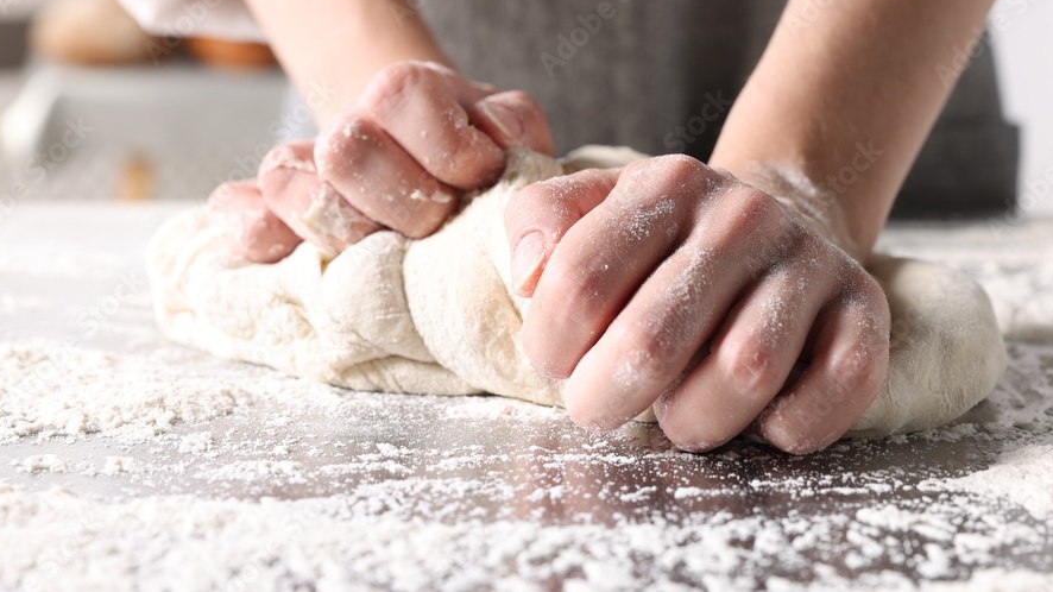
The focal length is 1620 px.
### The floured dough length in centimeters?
Around 23.0cm

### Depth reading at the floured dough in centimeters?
Around 42.7cm

